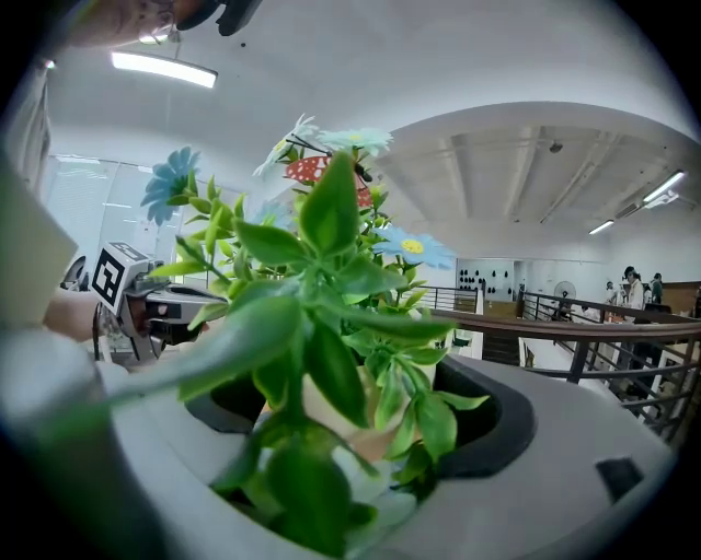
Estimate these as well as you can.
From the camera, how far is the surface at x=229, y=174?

The surface at x=229, y=174 sits about 196.5 cm away.

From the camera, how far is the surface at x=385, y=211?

The surface at x=385, y=211 sits about 563.6 cm away.

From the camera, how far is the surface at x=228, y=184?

The surface at x=228, y=184 sits about 198.1 cm away.

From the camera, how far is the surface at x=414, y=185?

The surface at x=414, y=185 sits about 388.4 cm away.

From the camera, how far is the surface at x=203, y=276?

The surface at x=203, y=276 sits about 350.3 cm away.

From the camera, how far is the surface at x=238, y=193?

The surface at x=238, y=193 sits about 211.1 cm away.

